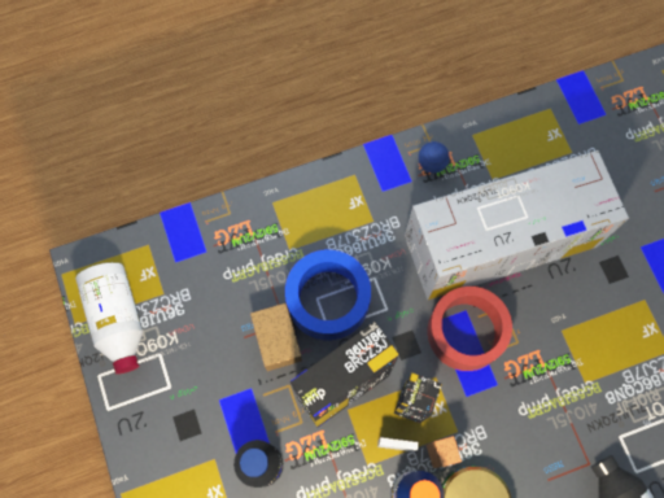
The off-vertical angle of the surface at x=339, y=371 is 90 degrees.
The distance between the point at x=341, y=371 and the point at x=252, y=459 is 14.7 cm.
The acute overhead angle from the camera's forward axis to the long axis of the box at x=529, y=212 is 73 degrees.
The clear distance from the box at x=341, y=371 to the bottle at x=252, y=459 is 5.5 cm.
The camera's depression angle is 73 degrees.
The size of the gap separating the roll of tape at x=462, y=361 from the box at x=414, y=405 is 4.6 cm.
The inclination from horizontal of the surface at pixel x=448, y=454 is 1 degree.
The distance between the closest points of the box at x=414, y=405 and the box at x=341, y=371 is 2.1 cm.
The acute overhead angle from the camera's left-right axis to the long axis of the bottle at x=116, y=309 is 70 degrees.
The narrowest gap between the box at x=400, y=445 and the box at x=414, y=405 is 2.8 cm.
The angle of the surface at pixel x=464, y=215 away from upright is 90 degrees.
